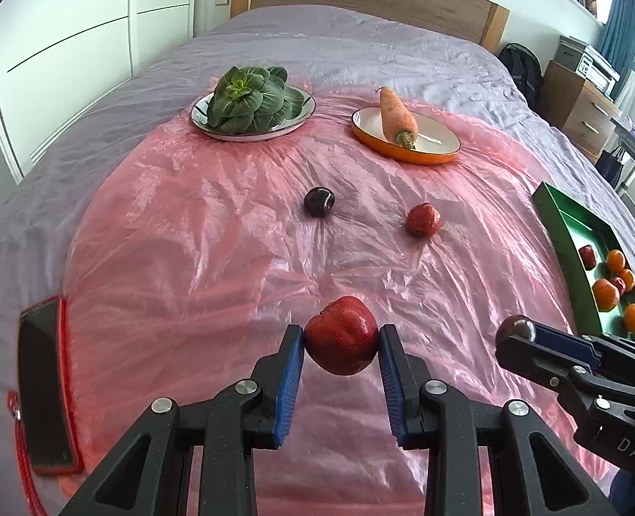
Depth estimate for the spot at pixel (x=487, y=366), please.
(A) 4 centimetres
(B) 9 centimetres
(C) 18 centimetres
(C)
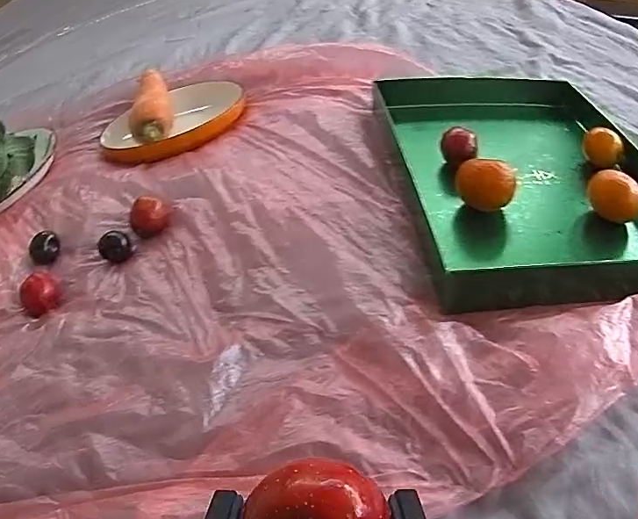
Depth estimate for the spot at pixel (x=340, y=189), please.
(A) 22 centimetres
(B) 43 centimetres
(B)
